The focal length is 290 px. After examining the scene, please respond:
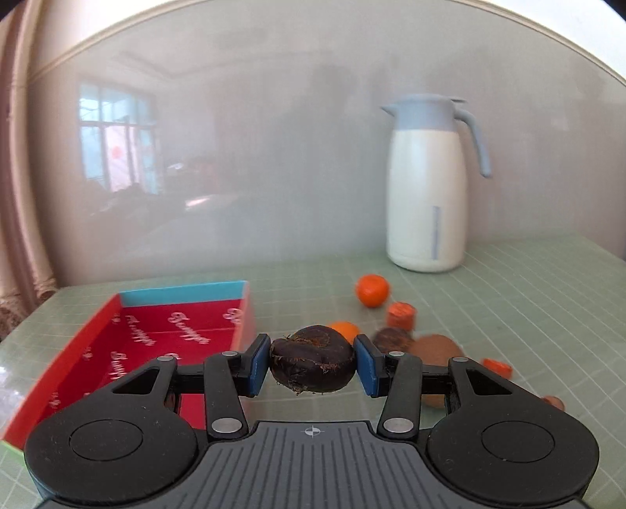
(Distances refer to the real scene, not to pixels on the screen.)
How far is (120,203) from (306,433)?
0.586m

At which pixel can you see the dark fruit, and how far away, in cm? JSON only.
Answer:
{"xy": [313, 358], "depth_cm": 11.5}

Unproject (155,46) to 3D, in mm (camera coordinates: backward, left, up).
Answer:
(-370, 297, 425)

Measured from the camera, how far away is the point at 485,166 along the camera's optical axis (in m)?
0.376

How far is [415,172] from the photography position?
0.376 m

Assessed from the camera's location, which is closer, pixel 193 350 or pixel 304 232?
pixel 193 350

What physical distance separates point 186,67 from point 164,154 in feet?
0.559

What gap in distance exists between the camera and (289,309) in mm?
359

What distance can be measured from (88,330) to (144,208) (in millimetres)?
327

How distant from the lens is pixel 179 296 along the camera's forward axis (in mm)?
304

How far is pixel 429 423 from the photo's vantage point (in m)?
0.177

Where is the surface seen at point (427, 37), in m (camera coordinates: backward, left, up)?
(-0.386, -0.216, 0.436)

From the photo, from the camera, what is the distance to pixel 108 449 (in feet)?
0.139

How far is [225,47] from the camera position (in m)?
0.389

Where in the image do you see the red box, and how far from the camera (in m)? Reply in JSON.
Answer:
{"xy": [184, 298], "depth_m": 0.305}

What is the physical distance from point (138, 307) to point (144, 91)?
40.8cm

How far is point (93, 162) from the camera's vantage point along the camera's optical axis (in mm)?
438

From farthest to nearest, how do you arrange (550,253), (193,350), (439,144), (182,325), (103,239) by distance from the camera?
(103,239)
(550,253)
(439,144)
(182,325)
(193,350)

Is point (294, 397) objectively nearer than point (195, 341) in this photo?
Yes
